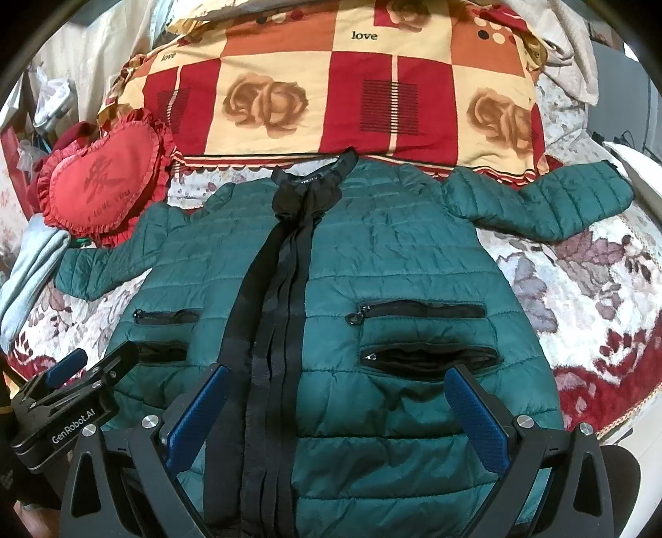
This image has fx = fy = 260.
Camera distance of the surface at (339, 327)? Give it in meters. Return JSON. -> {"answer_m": 0.203}
Please tell me whether the surface at (147, 410) or the surface at (487, 230) is farther from the camera. Return JSON. -> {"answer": "surface at (487, 230)"}
Relative to the camera, is the surface at (378, 421) farther off than the surface at (190, 415)? Return JSON. -> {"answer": true}
So how far away from us is the surface at (196, 490) in this picture? Give it in meters. Return JSON. -> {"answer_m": 0.126}
Estimate the camera's range to the surface at (325, 238). Give it in meters. Return JSON. -> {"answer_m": 0.284}
Work out how far the surface at (196, 490) is from the surface at (325, 238). Give it in meters. Return JSON. -> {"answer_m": 0.277}
